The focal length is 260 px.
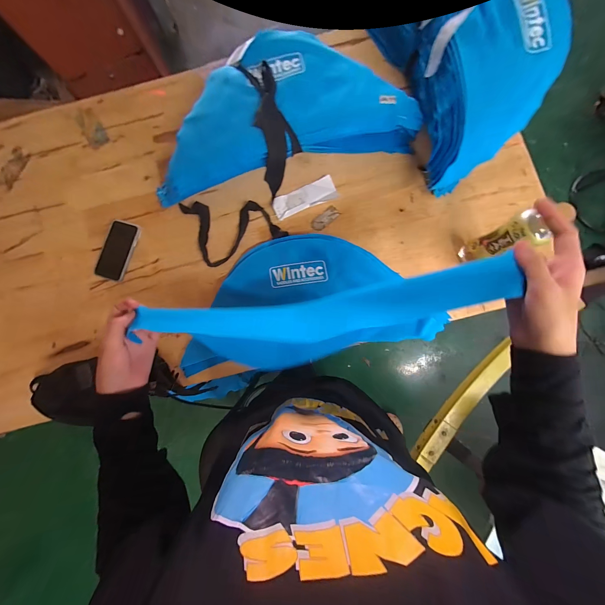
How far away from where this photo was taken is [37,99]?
4.198 ft

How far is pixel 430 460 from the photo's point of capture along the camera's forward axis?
635 mm

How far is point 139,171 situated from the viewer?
2.130 ft

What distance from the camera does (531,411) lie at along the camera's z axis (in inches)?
11.07

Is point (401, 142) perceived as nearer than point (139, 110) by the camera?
Yes

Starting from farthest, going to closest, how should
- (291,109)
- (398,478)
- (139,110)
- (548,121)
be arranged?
1. (548,121)
2. (139,110)
3. (291,109)
4. (398,478)

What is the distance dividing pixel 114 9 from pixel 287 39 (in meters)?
1.200

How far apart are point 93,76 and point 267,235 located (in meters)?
1.499

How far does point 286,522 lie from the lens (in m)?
0.195

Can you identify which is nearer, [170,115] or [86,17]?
[170,115]

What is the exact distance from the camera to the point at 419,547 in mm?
176

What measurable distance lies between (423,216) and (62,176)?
0.924m

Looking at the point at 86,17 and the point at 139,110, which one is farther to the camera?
the point at 86,17

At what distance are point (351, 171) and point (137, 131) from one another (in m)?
0.560

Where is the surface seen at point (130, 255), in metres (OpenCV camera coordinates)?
(-0.416, -0.115, 0.618)

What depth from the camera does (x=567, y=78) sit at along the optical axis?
1.394 m

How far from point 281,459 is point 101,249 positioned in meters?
0.665

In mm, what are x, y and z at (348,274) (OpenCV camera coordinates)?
(101, -63, 567)

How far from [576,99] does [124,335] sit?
2.359 meters

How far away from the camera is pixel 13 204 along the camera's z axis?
2.147 feet

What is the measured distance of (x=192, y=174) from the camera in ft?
1.932

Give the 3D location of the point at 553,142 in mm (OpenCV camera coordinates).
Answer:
(1439, -915, 1465)

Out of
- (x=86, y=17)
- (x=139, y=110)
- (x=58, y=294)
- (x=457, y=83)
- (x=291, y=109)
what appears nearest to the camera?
(x=457, y=83)
